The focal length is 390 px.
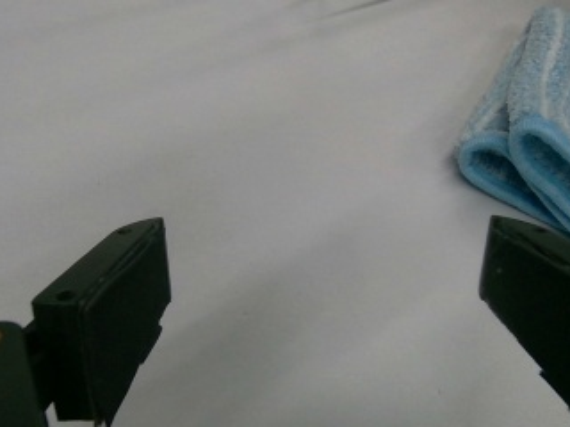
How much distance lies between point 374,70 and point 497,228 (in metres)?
0.156

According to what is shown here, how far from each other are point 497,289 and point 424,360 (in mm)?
62

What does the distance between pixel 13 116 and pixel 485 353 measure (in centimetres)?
22.7

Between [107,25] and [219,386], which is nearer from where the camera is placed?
[219,386]

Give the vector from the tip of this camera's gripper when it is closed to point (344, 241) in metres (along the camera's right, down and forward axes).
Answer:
(0.015, 0.004, 0.048)

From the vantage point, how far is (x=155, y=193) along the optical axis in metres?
0.165

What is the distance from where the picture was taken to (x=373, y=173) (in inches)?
7.11

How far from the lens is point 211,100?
0.641 feet

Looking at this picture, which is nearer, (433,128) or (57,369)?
(57,369)

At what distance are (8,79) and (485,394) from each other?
252mm

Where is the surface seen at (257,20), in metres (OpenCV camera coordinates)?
(-0.017, -0.117, 0.233)

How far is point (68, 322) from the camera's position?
6.1 cm

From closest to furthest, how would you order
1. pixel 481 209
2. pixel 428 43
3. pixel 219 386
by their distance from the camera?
pixel 219 386, pixel 481 209, pixel 428 43

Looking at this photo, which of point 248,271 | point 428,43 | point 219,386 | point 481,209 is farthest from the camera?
point 428,43

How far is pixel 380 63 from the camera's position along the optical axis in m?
0.222

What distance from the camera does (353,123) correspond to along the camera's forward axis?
19.6cm

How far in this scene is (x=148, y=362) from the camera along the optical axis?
0.131 metres

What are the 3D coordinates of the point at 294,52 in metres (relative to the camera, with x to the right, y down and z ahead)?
(0.006, -0.092, 0.220)

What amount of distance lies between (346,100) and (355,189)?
5.7 cm

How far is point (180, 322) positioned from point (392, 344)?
0.077 m

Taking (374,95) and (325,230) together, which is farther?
(374,95)

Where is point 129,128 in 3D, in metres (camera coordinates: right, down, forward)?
(-0.073, -0.040, 0.181)

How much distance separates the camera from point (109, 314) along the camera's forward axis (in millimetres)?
69

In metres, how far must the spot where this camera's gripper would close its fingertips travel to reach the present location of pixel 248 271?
0.047

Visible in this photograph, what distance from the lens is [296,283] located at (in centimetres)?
15.0

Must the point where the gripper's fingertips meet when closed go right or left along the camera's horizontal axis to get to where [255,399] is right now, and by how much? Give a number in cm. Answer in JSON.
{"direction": "left", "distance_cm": 1.9}

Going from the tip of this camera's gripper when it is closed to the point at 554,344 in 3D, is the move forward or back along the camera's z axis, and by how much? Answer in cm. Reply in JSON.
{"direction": "back", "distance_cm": 4.0}
